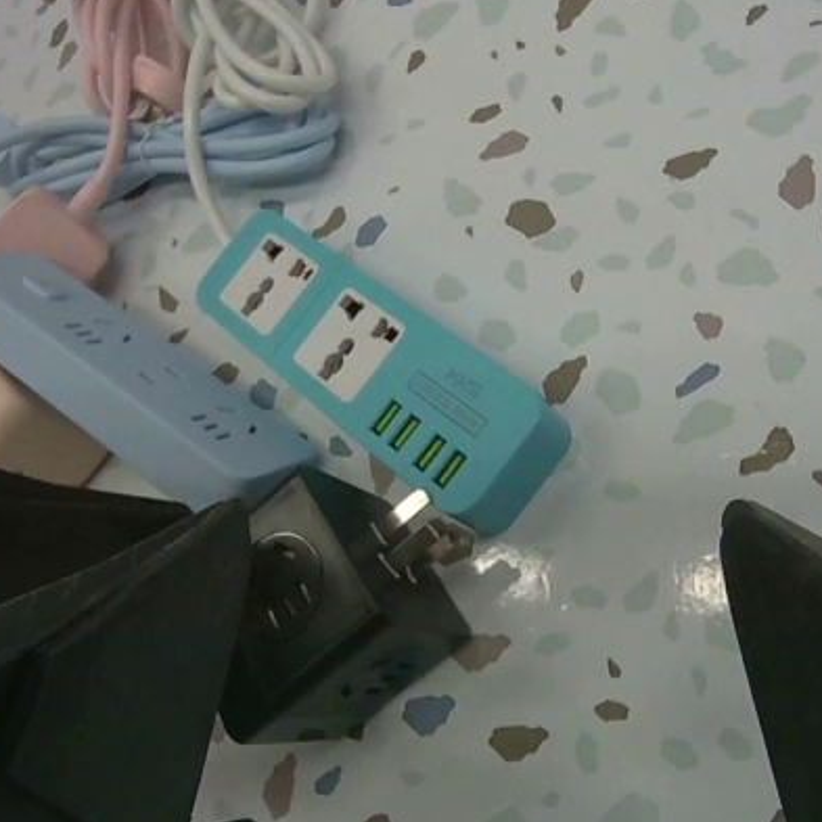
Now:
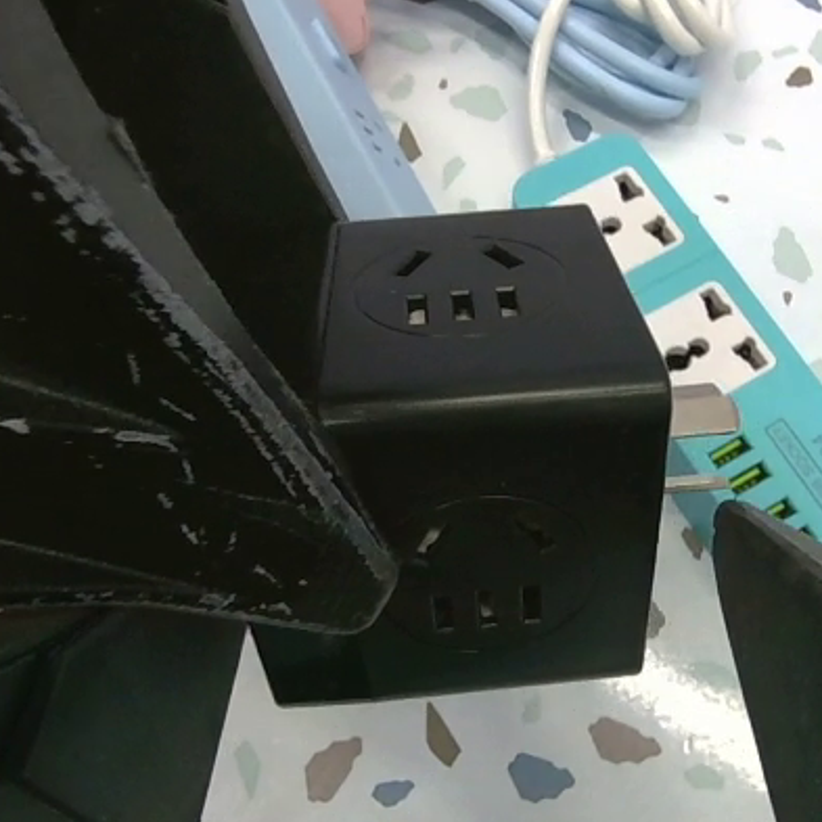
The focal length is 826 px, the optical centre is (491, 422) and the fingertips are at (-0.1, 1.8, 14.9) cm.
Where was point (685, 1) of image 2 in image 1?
[266, 78]
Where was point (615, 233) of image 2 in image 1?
[271, 289]
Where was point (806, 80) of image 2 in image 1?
[421, 59]
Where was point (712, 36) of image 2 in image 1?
[308, 85]
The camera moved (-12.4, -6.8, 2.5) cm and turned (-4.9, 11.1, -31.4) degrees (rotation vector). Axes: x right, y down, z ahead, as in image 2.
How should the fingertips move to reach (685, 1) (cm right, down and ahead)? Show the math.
Same point in image 1: (266, 78)
Lens distortion: small
Corrected for the turn = (266, 78) rotated by (4.9, -11.1, 31.4) degrees = (338, -145)
Parallax in x = 338 − 685 = -347 px
Pixels from centre = 338 − 491 = -153 px
Depth = (focal length × move right − pixels from centre × move ahead) ÷ parallax = (826 × (-12.4) − (-153) × 2.5) ÷ (-347) = (-10242.4 − (-382.5)) ÷ (-347) = -9859.9 ÷ (-347) = 28.4 cm
Right of the camera ≈ 6.7 cm
Down from the camera ≈ -14.7 cm
From the fingertips = (right, down, depth) − fingertips = (6.7, -14.7, 28.4) − (-0.1, 1.8, 14.9) = (6.8, -16.5, 13.5) cm
Is that point where the fingertips would close? no
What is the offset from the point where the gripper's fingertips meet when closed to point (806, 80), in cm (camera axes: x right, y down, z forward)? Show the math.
Same point in image 1: (421, 59)
Lens distortion: small
Corrected for the turn = (421, 59) rotated by (4.9, -11.1, 31.4) degrees = (491, -57)
Parallax in x = 491 − 806 = -315 px
Pixels from centre = 491 − 491 = 0 px
Depth = (focal length × move right − pixels from centre × move ahead) ÷ parallax = (826 × (-12.4) − 0 × 2.5) ÷ (-315) = (-10242.4 − 0) ÷ (-315) = -10242.4 ÷ (-315) = 32.5 cm
Right of the camera ≈ 12.5 cm
Down from the camera ≈ -13.6 cm
From the fingertips = (right, down, depth) − fingertips = (12.5, -13.6, 32.5) − (-0.1, 1.8, 14.9) = (12.6, -15.4, 17.6) cm
Is that point where the fingertips would close? no
